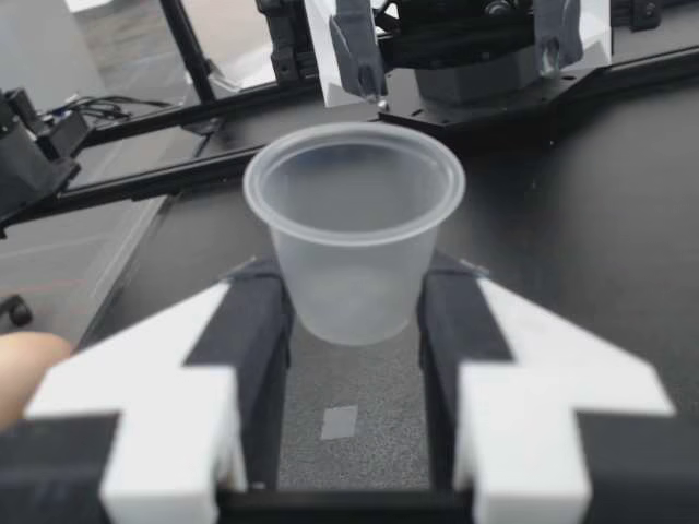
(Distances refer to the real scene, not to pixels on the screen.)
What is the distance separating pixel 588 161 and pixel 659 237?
107 millimetres

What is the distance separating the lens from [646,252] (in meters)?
0.40

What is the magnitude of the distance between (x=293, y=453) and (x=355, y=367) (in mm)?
63

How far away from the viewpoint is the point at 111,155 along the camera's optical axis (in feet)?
2.83

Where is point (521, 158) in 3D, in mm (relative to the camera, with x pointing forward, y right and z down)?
(521, 131, -85)

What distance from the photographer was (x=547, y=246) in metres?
0.43

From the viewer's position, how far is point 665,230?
405 millimetres

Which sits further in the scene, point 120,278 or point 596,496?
point 120,278

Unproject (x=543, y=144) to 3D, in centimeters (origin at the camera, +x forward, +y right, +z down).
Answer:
(53.0, 15.0, -9.7)

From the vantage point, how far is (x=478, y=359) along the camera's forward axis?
0.239 feet

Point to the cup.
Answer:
[355, 236]

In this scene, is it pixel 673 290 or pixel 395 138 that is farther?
pixel 673 290

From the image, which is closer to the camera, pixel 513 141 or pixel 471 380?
pixel 471 380

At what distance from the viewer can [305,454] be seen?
1.165 feet

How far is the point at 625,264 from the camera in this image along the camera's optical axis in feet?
1.29

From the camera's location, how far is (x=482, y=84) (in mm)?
547

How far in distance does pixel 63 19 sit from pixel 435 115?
3.50 m

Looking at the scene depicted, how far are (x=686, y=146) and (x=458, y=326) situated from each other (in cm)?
45.1
